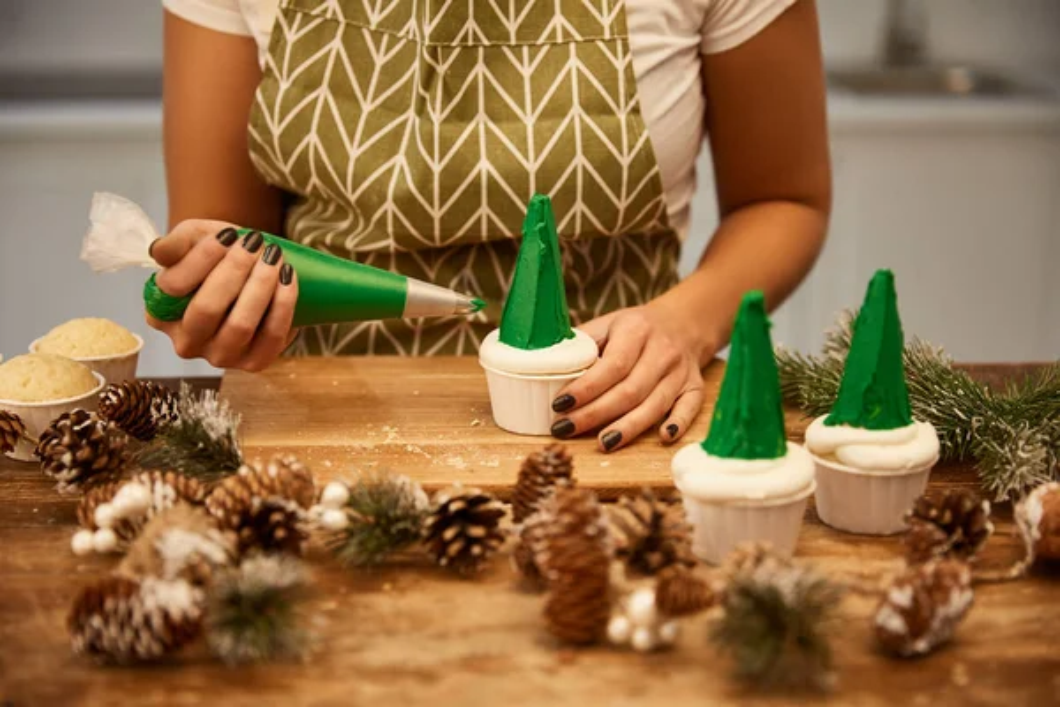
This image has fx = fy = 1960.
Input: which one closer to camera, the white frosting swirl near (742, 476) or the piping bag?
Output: The white frosting swirl
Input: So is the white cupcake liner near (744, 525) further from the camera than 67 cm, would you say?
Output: Yes
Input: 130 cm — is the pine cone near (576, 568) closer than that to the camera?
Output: Yes
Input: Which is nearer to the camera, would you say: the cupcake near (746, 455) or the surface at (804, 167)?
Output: The cupcake near (746, 455)
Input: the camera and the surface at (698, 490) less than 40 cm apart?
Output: No
